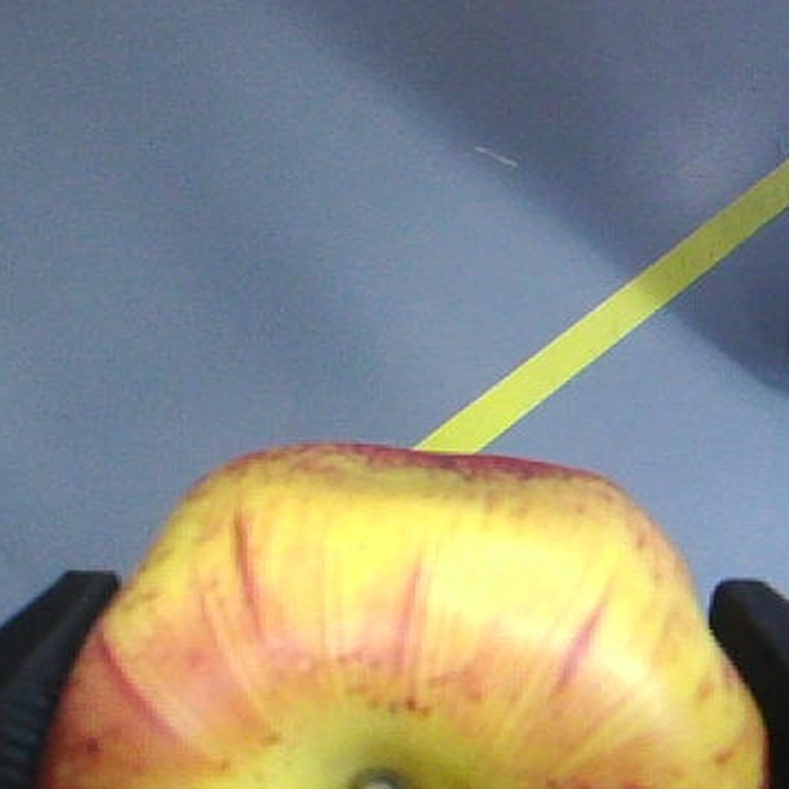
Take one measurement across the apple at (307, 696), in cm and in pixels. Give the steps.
Actual span ~ 6.1 cm
Edges: (60, 696), (750, 696)
Span in the image = 750 - 60 = 690 px
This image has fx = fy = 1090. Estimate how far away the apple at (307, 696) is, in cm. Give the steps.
Distance from the camera = focal length * actual span / span in the image = 1090 * 6.1 / 690 = 9.6 cm
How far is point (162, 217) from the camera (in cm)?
149.8
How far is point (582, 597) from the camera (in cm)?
9.6
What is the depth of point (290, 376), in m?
1.340
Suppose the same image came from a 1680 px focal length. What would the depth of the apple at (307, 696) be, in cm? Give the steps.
Distance from the camera = focal length * actual span / span in the image = 1680 * 6.1 / 690 = 14.9 cm
